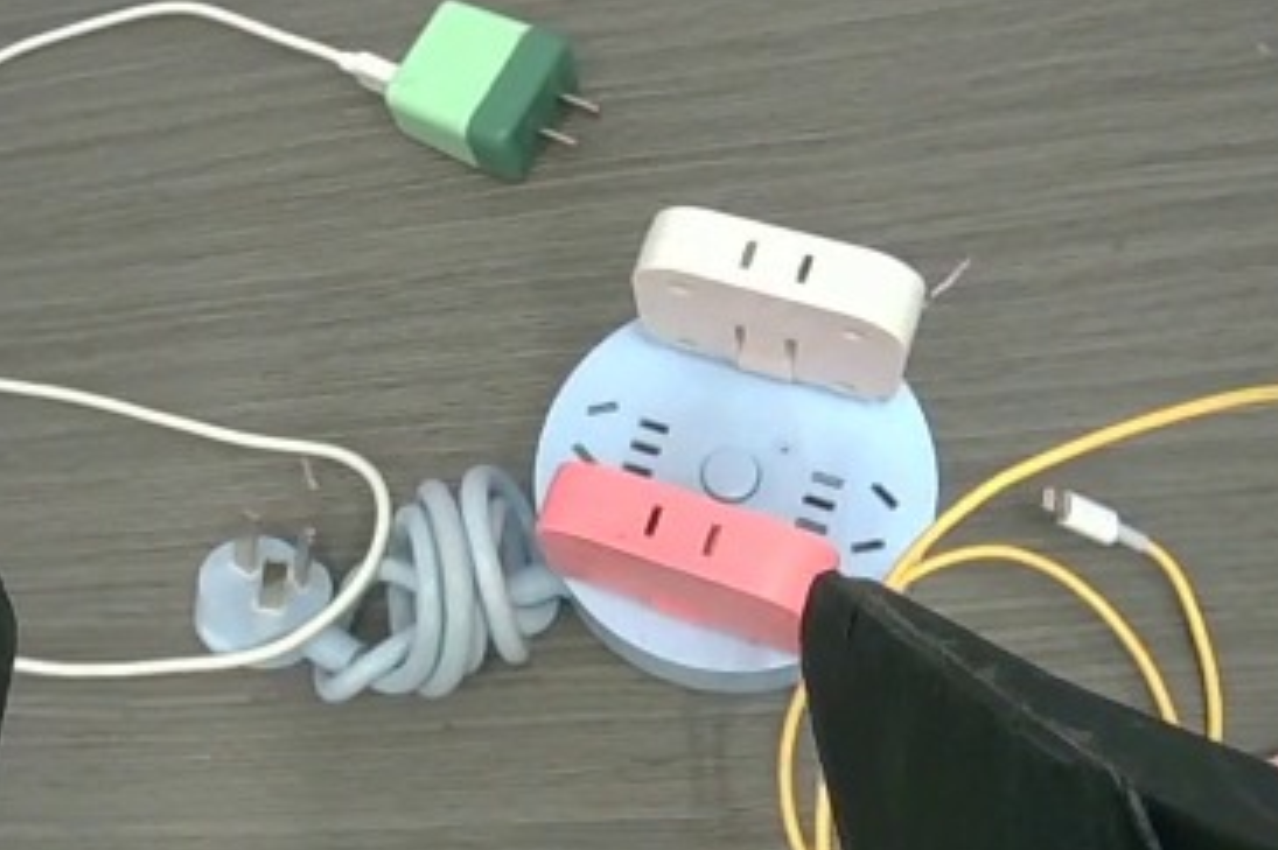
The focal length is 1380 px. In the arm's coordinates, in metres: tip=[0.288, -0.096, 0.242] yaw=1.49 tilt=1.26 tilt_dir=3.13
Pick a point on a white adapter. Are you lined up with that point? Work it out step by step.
White adapter: at (772, 302)
Going straight down, the gripper lands at: (618, 818)
Error right in the image ≈ 0.048 m
Error up in the image ≈ 0.100 m
Image right, in the arm's axes = (cos(yaw), sin(yaw)) = (cos(1.49), sin(1.49)) = (0.081, 0.997)
Image up, in the arm's axes = (-sin(yaw), cos(yaw)) = (-0.997, 0.081)
Move = error right × image right + error up × image up = 0.048 × (0.081, 0.997) + 0.100 × (-0.997, 0.081) = (-0.096, 0.056) m
Target = tip + move = (0.288, -0.096) + (-0.096, 0.056) = (0.192, -0.040) m
Length of the move = √((-0.096)² + 0.056²) = 0.111 m
Lined up (within 0.02 m)? 0.111 ≥ 0.02, so no
